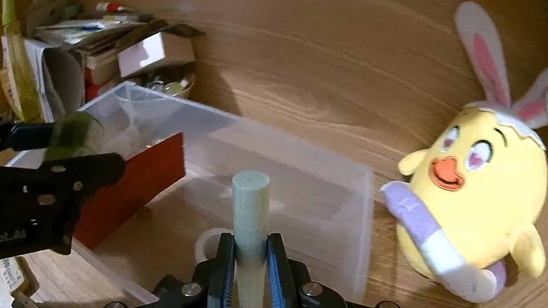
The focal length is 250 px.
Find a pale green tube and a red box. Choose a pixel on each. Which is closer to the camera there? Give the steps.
Pale green tube: at (250, 235), depth: about 10.4 cm
Red box: at (130, 190), depth: about 18.8 cm
Compare the depths: 10.4 < 18.8
Closer to the camera: pale green tube
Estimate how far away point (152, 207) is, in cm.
22.2
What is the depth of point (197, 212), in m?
0.23
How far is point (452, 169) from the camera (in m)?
0.15
